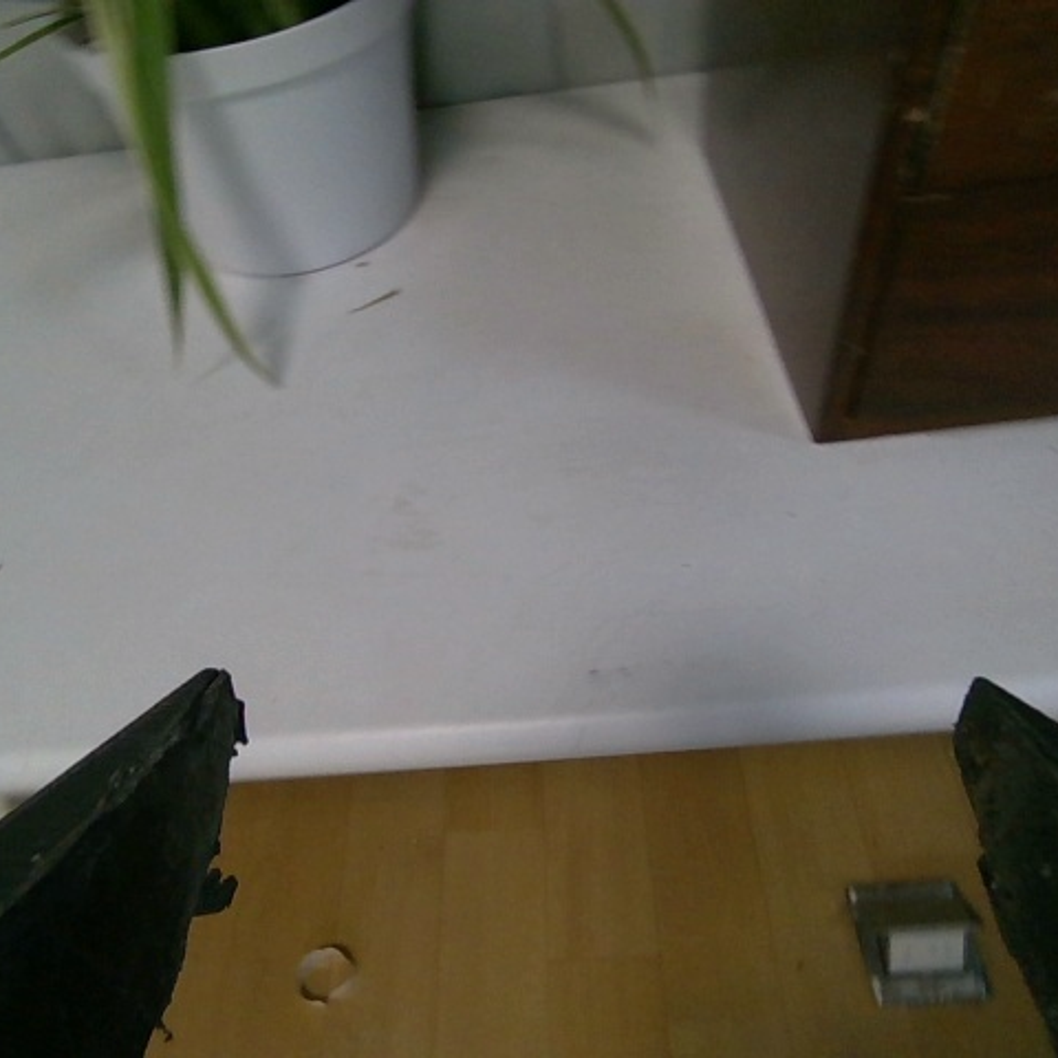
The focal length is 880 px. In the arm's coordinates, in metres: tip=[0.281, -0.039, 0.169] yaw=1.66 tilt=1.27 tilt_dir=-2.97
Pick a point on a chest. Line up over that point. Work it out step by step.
Chest: at (1037, 243)
Where the gripper would land: below the picture
Error right in the picture: about 0.147 m
Error up in the picture: about 0.213 m
Picture right, in the arm's axes = (cos(yaw), sin(yaw)) = (cos(1.66), sin(1.66)) = (-0.089, 0.996)
Picture up, in the arm's axes = (-sin(yaw), cos(yaw)) = (-0.996, -0.089)
Move = error right * picture right + error up * picture up = 0.147 * (-0.089, 0.996) + 0.213 * (-0.996, -0.089) = (-0.225, 0.127) m
New position = tip + move = (0.281, -0.039) + (-0.225, 0.127) = (0.056, 0.088) m
Length of the move = sqrt((-0.225)^2 + 0.127^2) = 0.258 m
Lined up already (within 0.02 m)? 0.258 >= 0.02, so no
